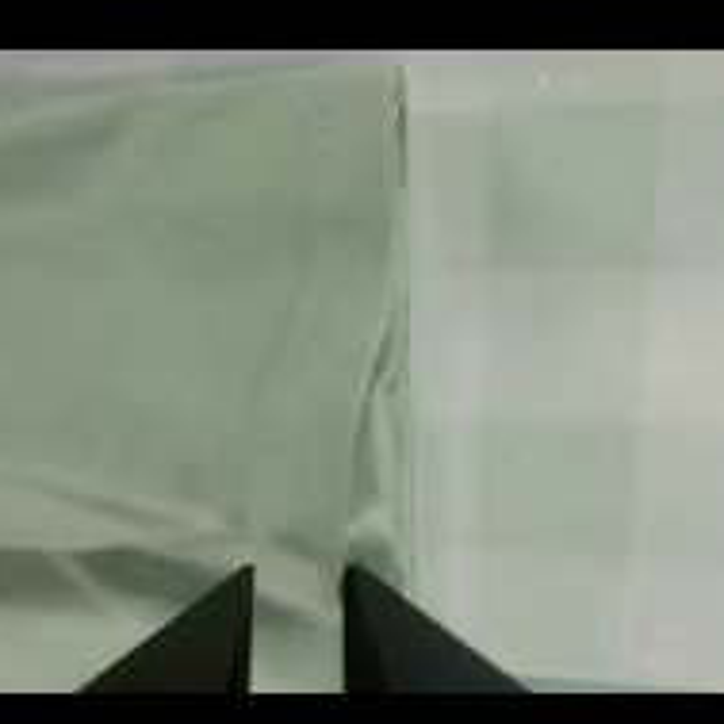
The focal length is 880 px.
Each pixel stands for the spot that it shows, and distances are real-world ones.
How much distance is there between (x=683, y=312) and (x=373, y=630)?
0.122 metres

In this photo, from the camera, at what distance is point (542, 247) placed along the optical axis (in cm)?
23.0

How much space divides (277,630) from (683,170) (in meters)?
0.167

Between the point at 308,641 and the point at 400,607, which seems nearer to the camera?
the point at 400,607

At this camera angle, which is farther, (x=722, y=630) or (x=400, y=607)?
(x=722, y=630)

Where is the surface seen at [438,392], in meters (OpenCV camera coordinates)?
(0.021, 0.008, 0.240)

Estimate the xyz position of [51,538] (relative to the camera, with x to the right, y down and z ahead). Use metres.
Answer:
(-0.096, 0.055, 0.264)

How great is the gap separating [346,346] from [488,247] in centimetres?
4.5

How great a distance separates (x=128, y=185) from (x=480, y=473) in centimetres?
12.4

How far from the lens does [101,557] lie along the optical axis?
10.32 inches

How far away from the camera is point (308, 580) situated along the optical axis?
0.833 feet

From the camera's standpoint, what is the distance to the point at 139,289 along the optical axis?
0.244 m

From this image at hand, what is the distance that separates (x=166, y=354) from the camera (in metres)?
0.247

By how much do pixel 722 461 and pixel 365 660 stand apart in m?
0.120

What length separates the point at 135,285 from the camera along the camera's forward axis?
24.4 centimetres

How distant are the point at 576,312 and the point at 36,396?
6.12 inches

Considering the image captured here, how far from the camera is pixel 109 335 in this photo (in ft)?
0.816

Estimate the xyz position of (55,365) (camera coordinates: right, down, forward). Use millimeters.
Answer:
(-90, 1, 253)

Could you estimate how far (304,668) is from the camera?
263 mm

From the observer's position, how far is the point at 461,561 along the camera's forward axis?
0.827ft
